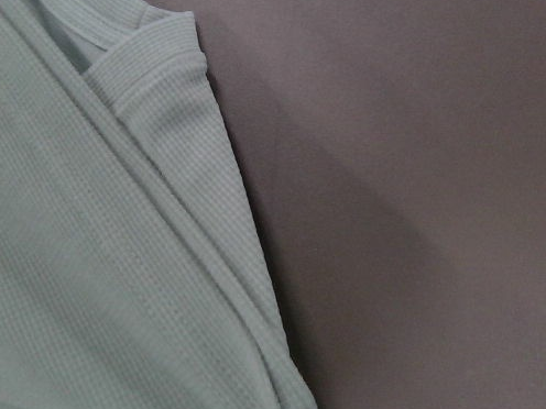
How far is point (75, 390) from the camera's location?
18.3cm

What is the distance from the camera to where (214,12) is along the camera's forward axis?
0.193 m

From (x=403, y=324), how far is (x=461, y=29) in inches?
4.36

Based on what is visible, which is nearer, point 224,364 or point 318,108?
point 224,364

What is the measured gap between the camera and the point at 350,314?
19.6 cm

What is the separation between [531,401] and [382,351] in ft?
0.183

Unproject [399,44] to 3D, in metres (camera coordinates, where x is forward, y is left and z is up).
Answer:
(0.186, -0.046, 0.059)

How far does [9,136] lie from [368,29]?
14.5 centimetres

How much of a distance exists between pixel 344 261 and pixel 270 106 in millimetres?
65

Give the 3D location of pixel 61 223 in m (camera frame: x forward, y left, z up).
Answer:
(0.189, 0.080, -0.007)

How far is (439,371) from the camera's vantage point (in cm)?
19.5

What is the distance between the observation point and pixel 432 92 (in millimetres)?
187

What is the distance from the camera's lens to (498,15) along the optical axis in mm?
185

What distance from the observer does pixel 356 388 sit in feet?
0.650

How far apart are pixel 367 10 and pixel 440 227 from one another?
8.4cm

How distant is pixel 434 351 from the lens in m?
0.194

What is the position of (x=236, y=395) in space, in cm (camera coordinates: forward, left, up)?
(16.6, 1.2, -6.1)

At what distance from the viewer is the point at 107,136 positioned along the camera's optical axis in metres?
0.193
